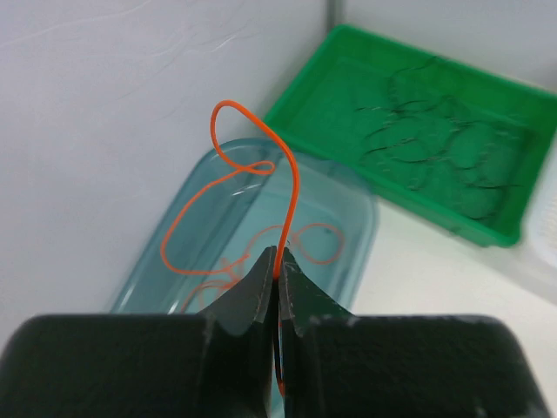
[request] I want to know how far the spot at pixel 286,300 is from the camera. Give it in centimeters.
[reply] 8.8
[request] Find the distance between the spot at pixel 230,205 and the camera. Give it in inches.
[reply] 20.4
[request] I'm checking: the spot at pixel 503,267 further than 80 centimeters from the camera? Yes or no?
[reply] no
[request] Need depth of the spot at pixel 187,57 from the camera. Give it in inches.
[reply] 14.2
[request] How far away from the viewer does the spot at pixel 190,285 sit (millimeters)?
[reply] 487
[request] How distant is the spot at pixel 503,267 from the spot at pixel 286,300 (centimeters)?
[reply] 46.5
